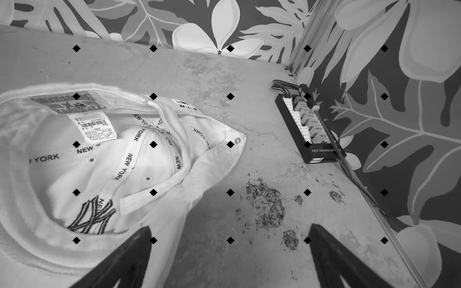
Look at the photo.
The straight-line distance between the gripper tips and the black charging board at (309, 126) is twenty-four centimetres.
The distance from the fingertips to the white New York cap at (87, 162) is seventeen centimetres.
